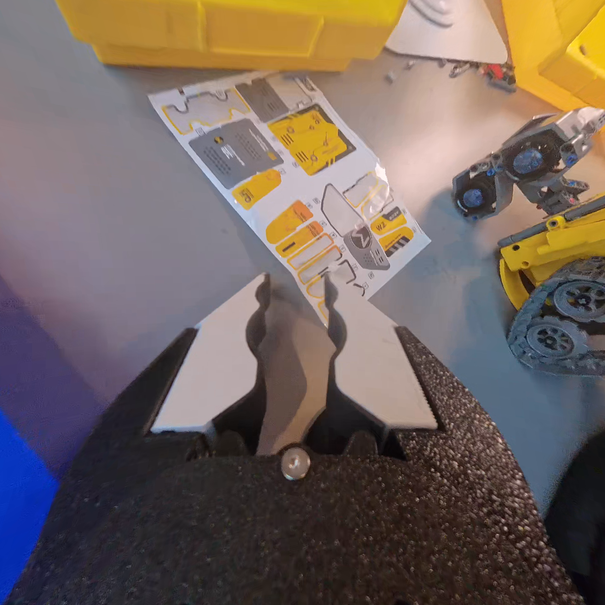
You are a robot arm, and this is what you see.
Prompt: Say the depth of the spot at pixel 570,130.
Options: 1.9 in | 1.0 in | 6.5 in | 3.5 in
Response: 6.5 in

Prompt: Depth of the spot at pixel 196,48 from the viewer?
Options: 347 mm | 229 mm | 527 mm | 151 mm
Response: 151 mm

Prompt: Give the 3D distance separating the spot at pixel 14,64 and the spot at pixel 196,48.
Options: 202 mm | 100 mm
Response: 100 mm

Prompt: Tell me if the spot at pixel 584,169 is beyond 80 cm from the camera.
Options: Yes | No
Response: No

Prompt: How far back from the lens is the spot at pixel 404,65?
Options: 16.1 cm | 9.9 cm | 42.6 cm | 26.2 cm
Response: 26.2 cm

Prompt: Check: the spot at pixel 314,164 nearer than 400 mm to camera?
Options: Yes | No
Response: Yes

